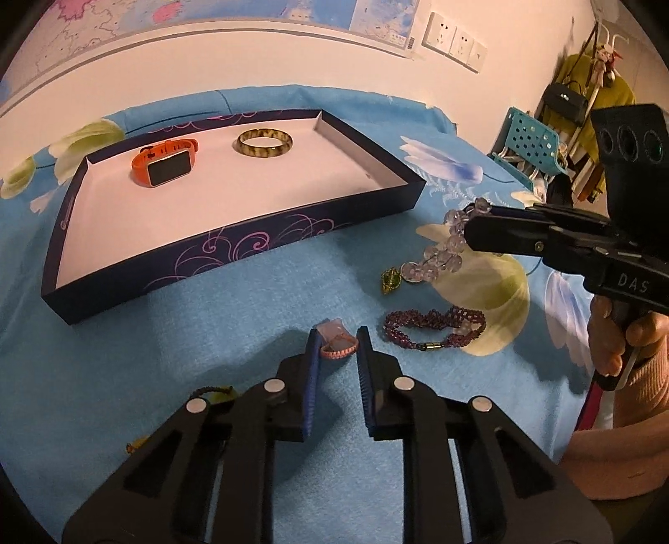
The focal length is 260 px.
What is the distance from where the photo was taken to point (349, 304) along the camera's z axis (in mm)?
149

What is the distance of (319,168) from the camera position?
23.9 cm

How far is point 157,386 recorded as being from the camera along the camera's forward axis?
0.093 metres

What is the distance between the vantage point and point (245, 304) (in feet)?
0.440

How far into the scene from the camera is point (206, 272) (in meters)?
0.140

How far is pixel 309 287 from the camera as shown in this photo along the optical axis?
0.495 feet

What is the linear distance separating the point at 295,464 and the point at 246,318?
78 millimetres

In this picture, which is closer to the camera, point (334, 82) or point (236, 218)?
point (236, 218)

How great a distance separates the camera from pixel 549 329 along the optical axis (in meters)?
0.171

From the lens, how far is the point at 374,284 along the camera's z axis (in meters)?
0.163

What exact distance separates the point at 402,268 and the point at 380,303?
33 mm

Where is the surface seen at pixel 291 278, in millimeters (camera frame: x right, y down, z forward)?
(-27, 5, 152)

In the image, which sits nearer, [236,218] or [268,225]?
[268,225]

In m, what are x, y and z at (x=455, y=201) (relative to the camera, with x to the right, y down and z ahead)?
(0.135, -0.077, 0.265)

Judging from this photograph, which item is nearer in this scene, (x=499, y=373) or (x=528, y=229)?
(x=528, y=229)

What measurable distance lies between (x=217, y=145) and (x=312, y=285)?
0.198 metres

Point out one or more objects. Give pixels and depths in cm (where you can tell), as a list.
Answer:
- dark blue tray [234,255]: 14.5 cm
- mottled bangle [264,142]
- purple bead bracelet [435,329]
- small green-gold charm [391,281]: 16.2 cm
- small pink braided band [340,350]
- orange smartwatch [165,165]: 17.0 cm

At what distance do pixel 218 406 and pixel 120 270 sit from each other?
9.0cm
